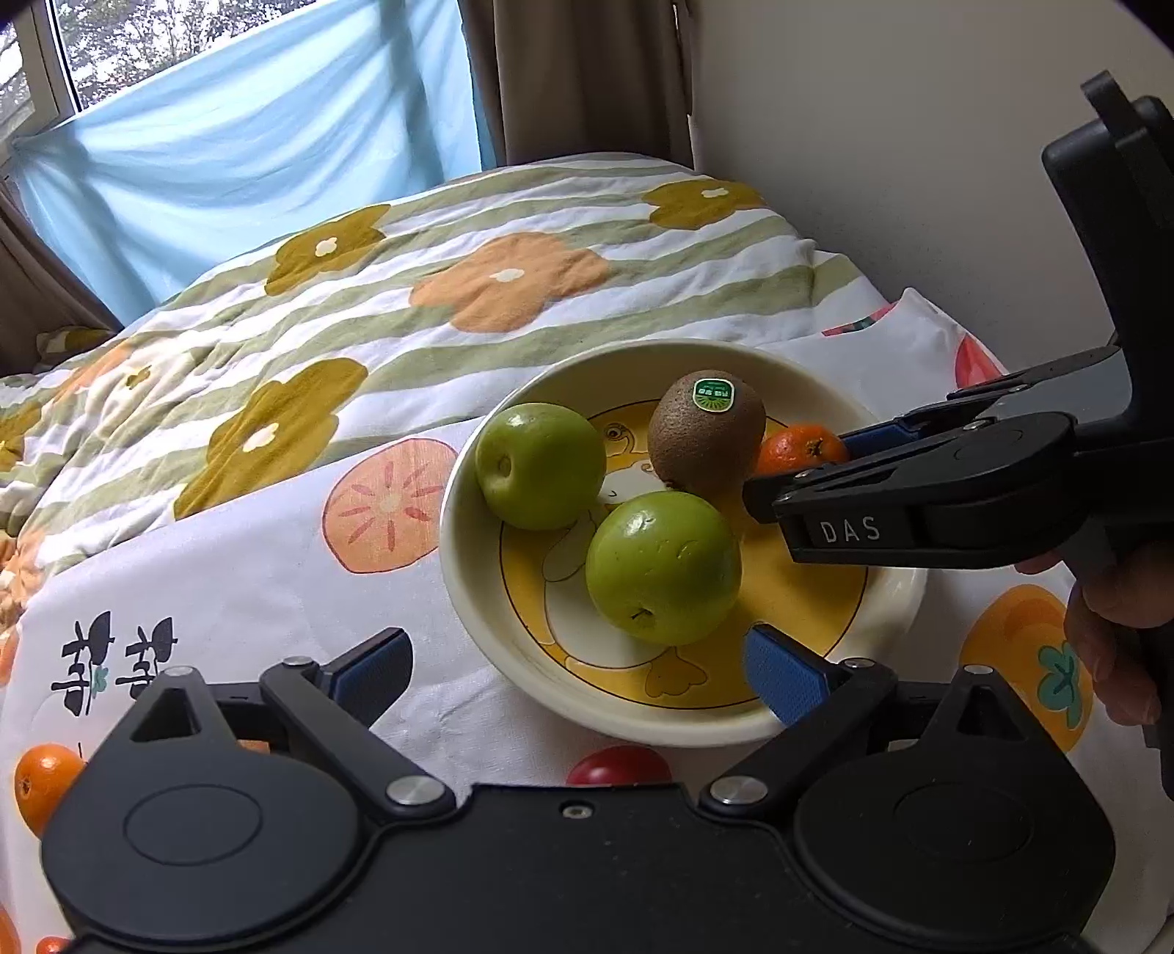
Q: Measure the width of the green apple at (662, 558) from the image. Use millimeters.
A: Approximately 53 mm.
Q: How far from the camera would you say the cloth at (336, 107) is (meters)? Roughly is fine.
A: Around 1.00 m.
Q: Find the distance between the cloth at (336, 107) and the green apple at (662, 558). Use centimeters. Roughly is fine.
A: They're about 147 cm apart.
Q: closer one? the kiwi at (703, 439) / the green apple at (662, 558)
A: The green apple, it seems.
